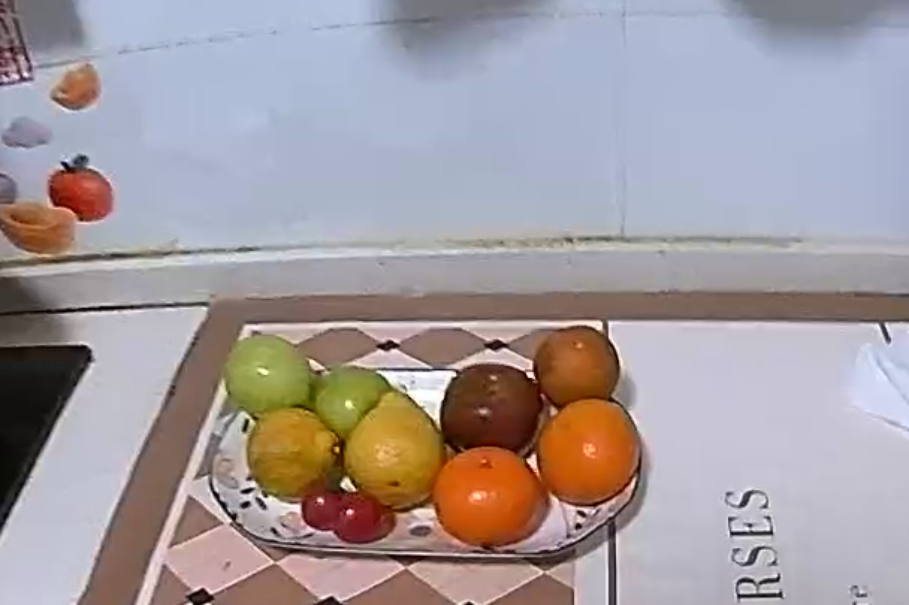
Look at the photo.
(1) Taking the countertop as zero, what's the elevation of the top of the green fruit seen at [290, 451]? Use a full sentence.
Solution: Measured up from the countertop, the highest point of the green fruit seen at [290, 451] is at 6.0 cm.
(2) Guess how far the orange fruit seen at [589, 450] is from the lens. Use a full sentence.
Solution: The z-distance from the camera to the orange fruit seen at [589, 450] is 53.7 cm.
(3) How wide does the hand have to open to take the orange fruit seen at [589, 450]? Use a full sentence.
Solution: Side to side, the width of the orange fruit seen at [589, 450] is about 6.1 cm.
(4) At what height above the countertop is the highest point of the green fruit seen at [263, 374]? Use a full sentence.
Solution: The top of the green fruit seen at [263, 374] is 7.6 cm above the countertop.
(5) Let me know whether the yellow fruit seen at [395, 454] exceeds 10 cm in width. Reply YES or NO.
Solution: NO
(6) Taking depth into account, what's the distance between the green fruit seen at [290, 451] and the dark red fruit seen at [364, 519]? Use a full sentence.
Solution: Taking depth into account, the green fruit seen at [290, 451] and the dark red fruit seen at [364, 519] are 6.4 cm apart.
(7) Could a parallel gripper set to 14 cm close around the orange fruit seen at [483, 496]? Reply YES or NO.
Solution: YES
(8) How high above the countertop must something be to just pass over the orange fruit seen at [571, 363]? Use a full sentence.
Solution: Measured up from the countertop, the highest point of the orange fruit seen at [571, 363] is at 7.8 cm.
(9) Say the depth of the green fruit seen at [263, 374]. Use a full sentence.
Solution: The distance from the camera to the green fruit seen at [263, 374] is 59.8 cm.
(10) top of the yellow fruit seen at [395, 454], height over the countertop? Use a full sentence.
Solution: The top of the yellow fruit seen at [395, 454] is 6.7 cm above the countertop.
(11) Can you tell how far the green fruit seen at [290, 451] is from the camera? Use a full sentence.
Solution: The distance from the camera to the green fruit seen at [290, 451] is 56.6 cm.
